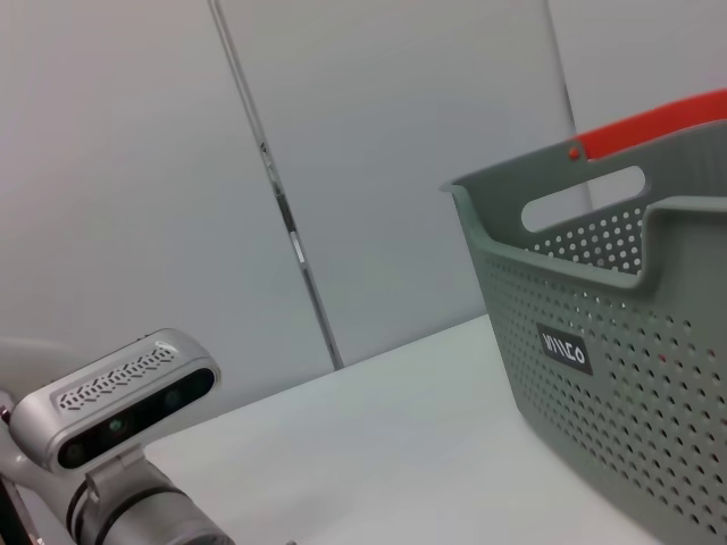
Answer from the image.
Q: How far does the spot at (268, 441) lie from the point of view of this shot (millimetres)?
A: Close to 664 millimetres.
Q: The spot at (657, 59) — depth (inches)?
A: 31.9 inches.
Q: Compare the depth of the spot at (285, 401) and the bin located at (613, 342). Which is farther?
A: The spot at (285, 401) sits farther back.
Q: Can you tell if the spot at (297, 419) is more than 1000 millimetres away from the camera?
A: no
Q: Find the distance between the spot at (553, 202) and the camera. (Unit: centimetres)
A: I'd say 84.0 centimetres.
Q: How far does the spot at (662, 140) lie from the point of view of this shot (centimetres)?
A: It's 56.8 centimetres away.
